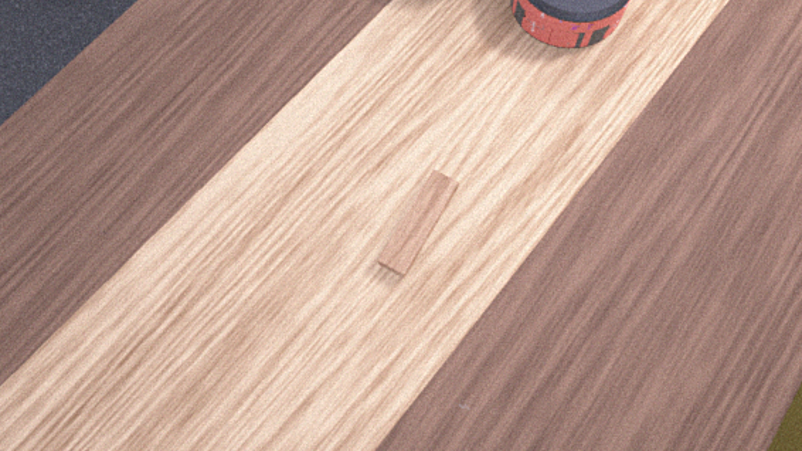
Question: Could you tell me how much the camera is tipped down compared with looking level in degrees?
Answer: 69 degrees.

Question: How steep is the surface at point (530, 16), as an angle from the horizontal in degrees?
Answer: 90 degrees.

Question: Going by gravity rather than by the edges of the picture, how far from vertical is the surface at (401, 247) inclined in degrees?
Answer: 90 degrees.

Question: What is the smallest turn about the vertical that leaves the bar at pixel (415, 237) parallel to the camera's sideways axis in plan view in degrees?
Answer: 60 degrees.

